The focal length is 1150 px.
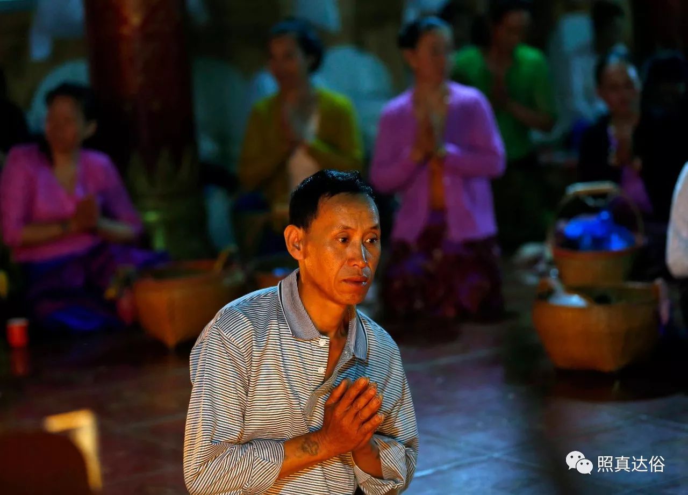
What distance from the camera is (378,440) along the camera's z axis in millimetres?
2748

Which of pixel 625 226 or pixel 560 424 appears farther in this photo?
pixel 625 226

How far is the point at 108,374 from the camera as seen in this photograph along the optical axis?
5363 millimetres

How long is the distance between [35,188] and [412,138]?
210 cm

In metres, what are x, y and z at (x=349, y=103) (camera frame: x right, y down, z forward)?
(0.03, -0.85, 6.83)

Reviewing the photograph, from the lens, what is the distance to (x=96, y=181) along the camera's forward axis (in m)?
6.44

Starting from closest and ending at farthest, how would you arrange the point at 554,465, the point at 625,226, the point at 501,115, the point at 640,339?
1. the point at 554,465
2. the point at 640,339
3. the point at 625,226
4. the point at 501,115

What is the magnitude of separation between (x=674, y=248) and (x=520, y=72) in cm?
364

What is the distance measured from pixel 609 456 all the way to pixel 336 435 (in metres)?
1.58

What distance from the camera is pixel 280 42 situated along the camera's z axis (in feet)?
21.6

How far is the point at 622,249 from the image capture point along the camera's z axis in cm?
586

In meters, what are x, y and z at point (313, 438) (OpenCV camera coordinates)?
(-0.07, 0.43, 2.59)

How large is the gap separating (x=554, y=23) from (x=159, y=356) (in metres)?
5.28

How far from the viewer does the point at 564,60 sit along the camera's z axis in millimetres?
9469

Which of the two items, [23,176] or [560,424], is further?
[23,176]

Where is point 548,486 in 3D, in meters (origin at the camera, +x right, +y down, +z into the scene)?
(0.64, 0.75, 3.60)

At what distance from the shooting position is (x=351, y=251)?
2.66 meters

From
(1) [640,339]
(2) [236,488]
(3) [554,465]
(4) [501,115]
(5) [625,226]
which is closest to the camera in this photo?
(2) [236,488]

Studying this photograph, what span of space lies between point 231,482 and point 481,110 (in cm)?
412

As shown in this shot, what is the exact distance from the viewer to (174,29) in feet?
22.5

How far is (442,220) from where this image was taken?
6.43 m

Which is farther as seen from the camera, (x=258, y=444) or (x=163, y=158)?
(x=163, y=158)

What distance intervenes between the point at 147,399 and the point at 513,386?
1555 millimetres
